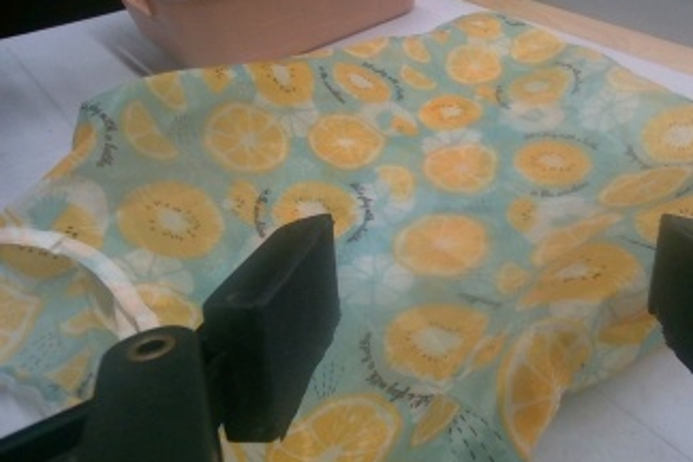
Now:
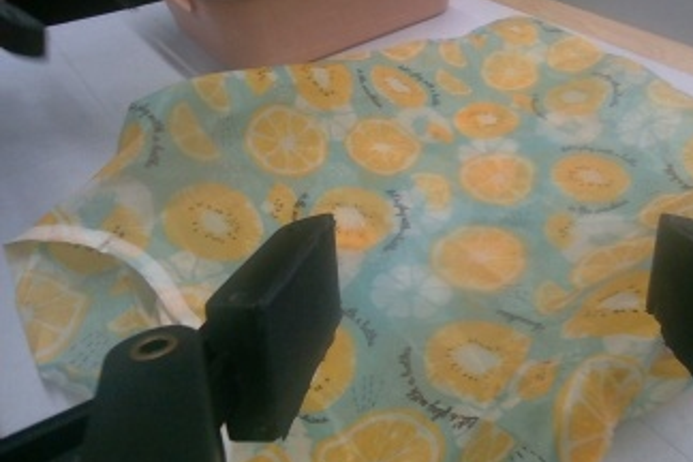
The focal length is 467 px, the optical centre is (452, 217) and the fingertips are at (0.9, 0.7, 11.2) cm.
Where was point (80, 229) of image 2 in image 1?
[30, 231]
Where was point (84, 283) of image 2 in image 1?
[37, 286]
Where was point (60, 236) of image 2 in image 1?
[10, 238]
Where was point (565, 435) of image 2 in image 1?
[509, 397]
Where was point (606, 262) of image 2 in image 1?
[566, 241]
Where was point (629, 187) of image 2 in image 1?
[591, 169]
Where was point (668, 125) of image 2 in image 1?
[627, 108]
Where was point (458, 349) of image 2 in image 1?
[418, 332]
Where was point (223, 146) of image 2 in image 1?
[180, 144]
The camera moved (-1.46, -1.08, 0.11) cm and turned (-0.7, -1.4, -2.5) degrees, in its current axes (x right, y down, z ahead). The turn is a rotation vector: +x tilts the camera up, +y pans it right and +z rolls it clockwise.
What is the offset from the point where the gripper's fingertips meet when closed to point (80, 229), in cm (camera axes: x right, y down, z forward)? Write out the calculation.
In image 1: (30, 231)
Lens distortion: small
With the camera's turn undone = (30, 231) rotated by (0.7, 1.4, 2.5) degrees = (50, 207)
Disparity in x = 50 - 80 = -30 px
Pixels from centre = 50 - 452 = -402 px
Depth = (focal length * move right - pixels from centre * move ahead) / disparity = (467 * (-1.46) - (-402) * 0.11) / (-30) = (-681.82 - (-44.22)) / (-30) = -637.6 / (-30) = 21.3 cm
Right of the camera: about -17.2 cm
Down from the camera: about 0.6 cm
From the fingertips = (right, down, depth) - fingertips = (-17.2, 0.6, 21.3) - (0.9, 0.7, 11.2) = (-18.1, -0.1, 10.1) cm
Between the fingers? no
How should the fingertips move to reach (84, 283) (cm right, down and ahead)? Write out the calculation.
In image 1: (37, 286)
Lens distortion: small
With the camera's turn undone = (37, 286) rotated by (0.7, 1.4, 2.5) degrees = (55, 261)
Disparity in x = 55 - 84 = -29 px
Pixels from centre = 55 - 452 = -397 px
Depth = (focal length * move right - pixels from centre * move ahead) / disparity = (467 * (-1.46) - (-397) * 0.11) / (-29) = (-681.82 - (-43.67)) / (-29) = -638.15 / (-29) = 22.0 cm
Right of the camera: about -17.6 cm
Down from the camera: about 3.1 cm
From the fingertips = (right, down, depth) - fingertips = (-17.6, 3.1, 22.0) - (0.9, 0.7, 11.2) = (-18.5, 2.4, 10.8) cm
Between the fingers? no
